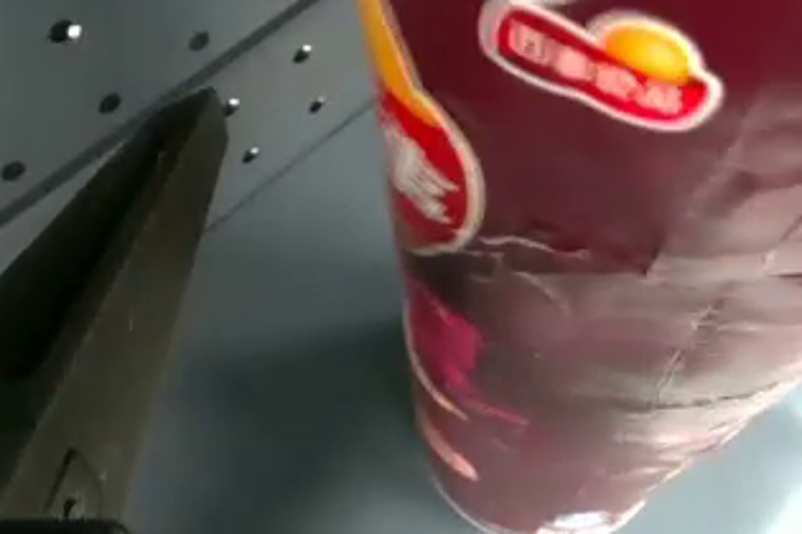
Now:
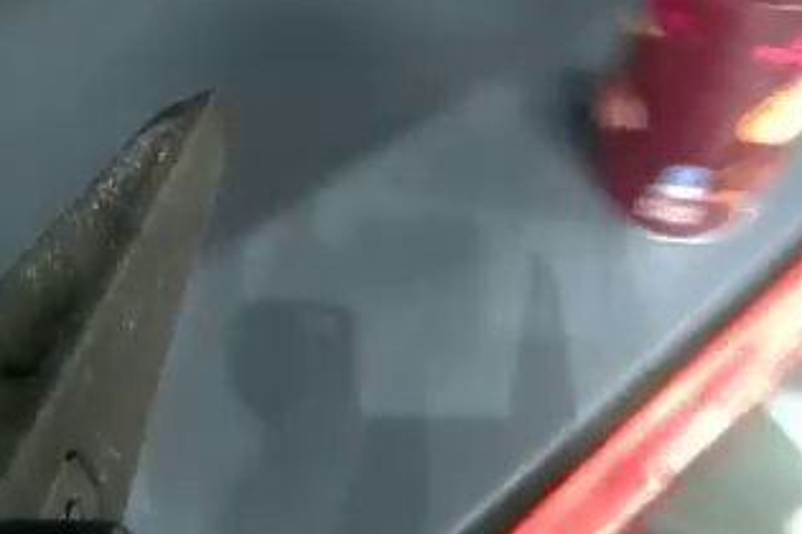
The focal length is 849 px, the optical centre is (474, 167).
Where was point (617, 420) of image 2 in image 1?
out of view
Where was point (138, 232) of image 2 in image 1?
on the gripper
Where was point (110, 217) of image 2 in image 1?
on the gripper
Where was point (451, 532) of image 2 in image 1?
out of view
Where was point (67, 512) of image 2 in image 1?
on the gripper
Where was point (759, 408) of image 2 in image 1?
out of view
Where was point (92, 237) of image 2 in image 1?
on the gripper
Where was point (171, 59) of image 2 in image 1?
out of view
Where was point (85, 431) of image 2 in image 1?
on the gripper
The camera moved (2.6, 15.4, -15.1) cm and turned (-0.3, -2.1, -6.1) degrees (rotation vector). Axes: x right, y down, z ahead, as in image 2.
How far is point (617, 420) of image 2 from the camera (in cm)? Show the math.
Same point in image 1: out of view, so can't triangulate
Estimated depth ~ 25.3 cm
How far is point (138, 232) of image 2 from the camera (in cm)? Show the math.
Same point in image 1: it moves with the camera, so can't triangulate
Estimated depth ~ 9.4 cm
